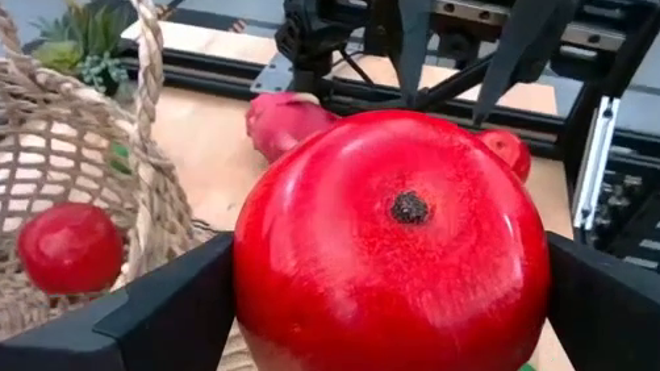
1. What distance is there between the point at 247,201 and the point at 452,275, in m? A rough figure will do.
They're about 0.05 m apart.
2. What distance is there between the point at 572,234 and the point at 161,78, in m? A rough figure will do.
They're about 0.45 m apart.
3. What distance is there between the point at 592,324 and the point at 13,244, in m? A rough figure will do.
They're about 0.51 m apart.
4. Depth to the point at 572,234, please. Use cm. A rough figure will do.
Roughly 47 cm.
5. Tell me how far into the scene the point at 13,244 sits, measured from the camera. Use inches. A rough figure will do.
Roughly 17 in.
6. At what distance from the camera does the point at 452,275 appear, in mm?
78 mm from the camera.
